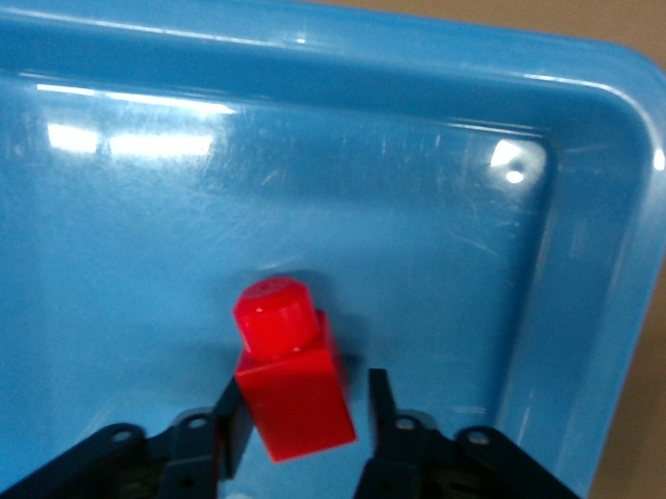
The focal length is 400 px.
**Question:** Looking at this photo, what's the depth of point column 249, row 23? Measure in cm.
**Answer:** 10.5 centimetres from the camera.

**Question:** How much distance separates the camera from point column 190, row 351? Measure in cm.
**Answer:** 16.1 centimetres, roughly.

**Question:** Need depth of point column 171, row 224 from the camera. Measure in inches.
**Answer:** 5.8 inches or so.

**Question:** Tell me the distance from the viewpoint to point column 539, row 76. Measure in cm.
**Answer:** About 11.1 centimetres.

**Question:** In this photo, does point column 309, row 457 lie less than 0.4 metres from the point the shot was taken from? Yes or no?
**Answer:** yes

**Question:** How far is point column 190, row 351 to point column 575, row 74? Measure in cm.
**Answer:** About 16.1 centimetres apart.

